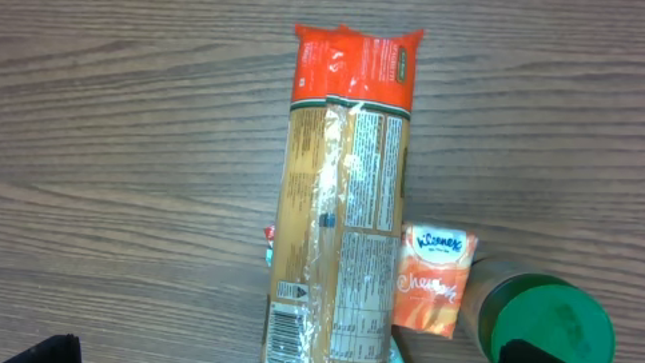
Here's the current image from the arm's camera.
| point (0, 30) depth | 33.8 cm |
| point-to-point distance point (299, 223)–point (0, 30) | 29.6 cm |
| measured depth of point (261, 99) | 33.0 cm |
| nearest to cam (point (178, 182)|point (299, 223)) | point (299, 223) |
